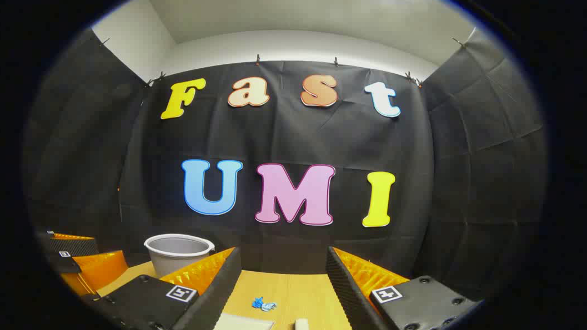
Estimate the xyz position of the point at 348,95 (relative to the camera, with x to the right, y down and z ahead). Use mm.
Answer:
(315, -449, 901)

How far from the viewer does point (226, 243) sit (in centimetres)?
69.6

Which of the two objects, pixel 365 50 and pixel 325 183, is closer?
pixel 325 183

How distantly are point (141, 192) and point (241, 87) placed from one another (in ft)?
2.917

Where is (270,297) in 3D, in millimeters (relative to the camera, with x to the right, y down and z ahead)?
(-73, 550, 472)

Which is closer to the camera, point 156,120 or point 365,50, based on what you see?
point 156,120

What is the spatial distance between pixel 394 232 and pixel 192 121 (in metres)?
1.239

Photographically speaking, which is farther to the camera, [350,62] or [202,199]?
[350,62]

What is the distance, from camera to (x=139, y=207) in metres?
0.684

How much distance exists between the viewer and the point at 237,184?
0.760 m

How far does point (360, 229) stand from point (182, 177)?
89.8 cm

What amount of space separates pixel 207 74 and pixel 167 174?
750 millimetres

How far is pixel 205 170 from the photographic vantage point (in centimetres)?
76.2

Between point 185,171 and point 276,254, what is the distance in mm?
622

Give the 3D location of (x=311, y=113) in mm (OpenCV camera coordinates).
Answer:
(94, -294, 855)

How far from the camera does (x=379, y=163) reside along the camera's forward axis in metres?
0.804

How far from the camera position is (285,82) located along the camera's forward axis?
0.904 metres

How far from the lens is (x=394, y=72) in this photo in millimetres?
1041

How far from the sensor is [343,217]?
740 mm

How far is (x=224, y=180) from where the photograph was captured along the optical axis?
0.757 meters

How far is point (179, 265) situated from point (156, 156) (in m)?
0.737
